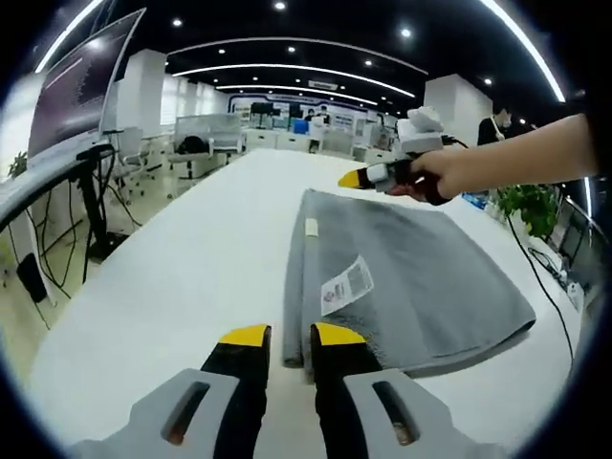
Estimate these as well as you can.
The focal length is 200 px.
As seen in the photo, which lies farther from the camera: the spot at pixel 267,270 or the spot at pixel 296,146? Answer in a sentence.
The spot at pixel 296,146 is the more distant one.

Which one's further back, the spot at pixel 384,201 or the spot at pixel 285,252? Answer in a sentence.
It would be the spot at pixel 384,201.

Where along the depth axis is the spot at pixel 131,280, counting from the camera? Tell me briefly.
Estimated at 137 mm.

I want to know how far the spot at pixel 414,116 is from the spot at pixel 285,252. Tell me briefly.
~262 mm

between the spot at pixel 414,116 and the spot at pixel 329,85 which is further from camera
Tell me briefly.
The spot at pixel 329,85, I'd say.

